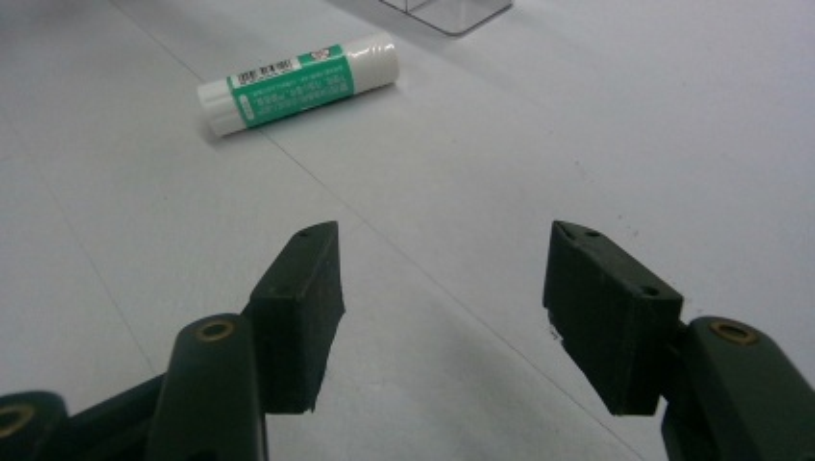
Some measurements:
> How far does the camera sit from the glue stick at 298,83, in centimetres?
The glue stick at 298,83 sits about 19.8 centimetres away.
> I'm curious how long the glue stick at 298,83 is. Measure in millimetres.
close to 95 millimetres
